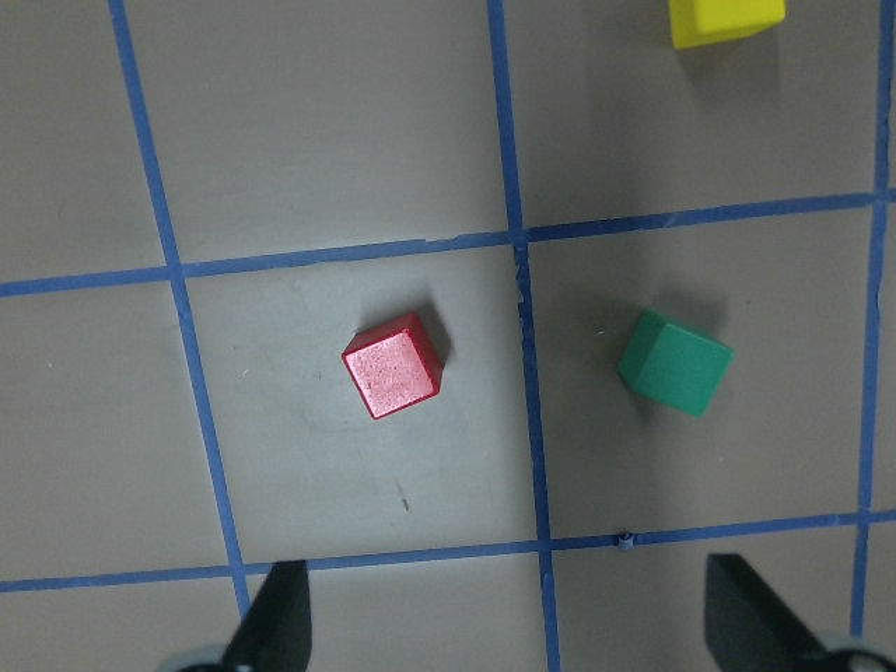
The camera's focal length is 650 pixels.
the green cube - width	2.5 inches
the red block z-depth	16.4 inches
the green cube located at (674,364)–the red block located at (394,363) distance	7.1 inches
